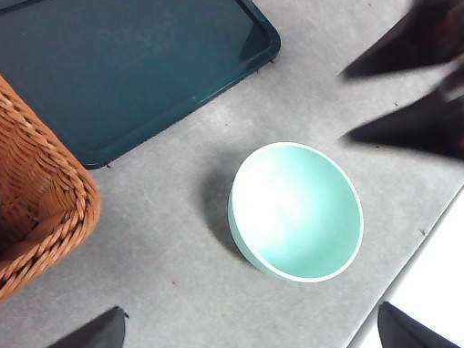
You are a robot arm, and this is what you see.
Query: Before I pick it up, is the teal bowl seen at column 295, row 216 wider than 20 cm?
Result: Nope.
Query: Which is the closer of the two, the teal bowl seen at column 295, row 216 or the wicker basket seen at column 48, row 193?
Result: The wicker basket.
